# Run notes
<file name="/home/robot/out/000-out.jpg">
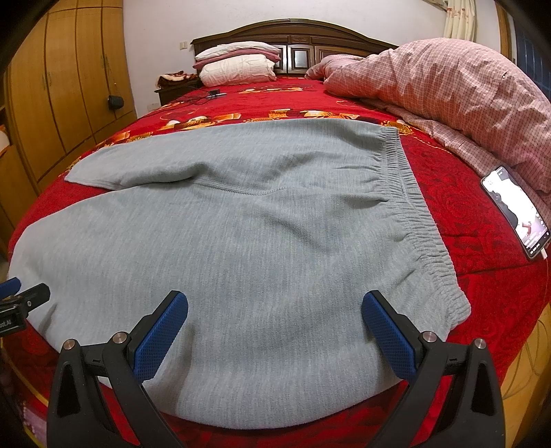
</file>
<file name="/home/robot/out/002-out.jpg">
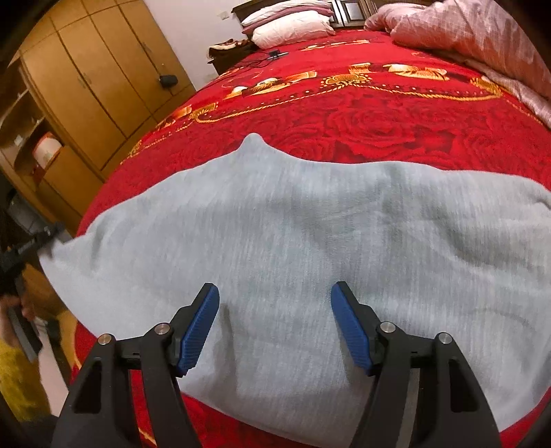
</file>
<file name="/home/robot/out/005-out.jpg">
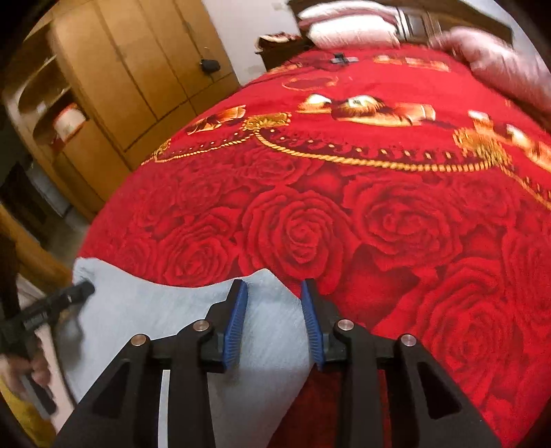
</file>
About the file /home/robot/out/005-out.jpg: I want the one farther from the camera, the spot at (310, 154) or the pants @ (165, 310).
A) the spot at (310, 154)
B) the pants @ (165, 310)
A
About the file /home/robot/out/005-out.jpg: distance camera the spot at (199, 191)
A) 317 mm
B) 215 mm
B
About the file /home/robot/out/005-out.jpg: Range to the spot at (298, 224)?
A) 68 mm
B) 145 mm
B
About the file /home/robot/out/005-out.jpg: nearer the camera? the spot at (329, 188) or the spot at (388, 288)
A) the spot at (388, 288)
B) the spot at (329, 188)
A
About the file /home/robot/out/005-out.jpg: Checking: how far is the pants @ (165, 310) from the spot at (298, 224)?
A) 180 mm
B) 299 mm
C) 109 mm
C
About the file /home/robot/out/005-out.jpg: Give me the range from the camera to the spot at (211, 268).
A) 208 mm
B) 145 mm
B
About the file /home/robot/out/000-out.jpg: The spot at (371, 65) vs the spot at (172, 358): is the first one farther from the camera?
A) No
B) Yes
B
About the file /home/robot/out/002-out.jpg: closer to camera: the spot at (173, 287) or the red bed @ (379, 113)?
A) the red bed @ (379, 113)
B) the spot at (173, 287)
B
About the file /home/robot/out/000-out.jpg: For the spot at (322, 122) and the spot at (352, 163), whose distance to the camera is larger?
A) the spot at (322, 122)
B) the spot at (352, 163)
A
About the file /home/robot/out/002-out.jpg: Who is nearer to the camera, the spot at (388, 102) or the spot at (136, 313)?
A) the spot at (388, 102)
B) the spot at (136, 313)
B
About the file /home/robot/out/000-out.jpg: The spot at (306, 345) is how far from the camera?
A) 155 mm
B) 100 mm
B
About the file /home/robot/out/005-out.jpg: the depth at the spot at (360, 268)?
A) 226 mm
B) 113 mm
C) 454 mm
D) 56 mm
B
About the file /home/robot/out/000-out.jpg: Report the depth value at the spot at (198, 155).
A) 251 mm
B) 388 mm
A
